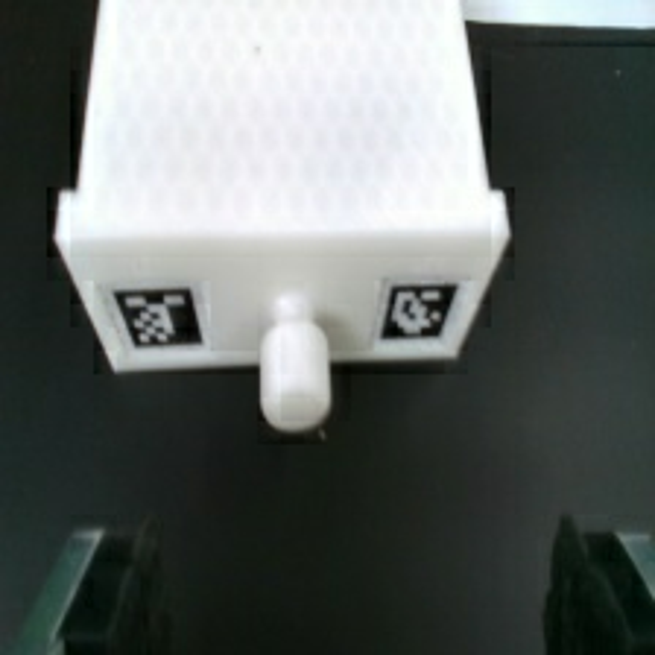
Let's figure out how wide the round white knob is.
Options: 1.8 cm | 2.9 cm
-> 1.8 cm
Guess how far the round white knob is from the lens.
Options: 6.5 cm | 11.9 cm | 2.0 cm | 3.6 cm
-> 11.9 cm
